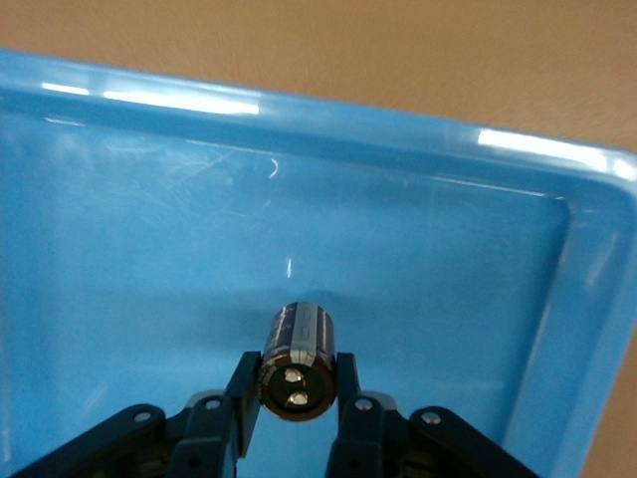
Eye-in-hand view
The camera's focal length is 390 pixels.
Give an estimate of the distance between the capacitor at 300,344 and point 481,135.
Straight line: 4.3 inches.
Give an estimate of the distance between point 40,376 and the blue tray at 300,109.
Straight line: 7.8 inches.
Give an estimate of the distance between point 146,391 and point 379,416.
Straight line: 6.1 inches.
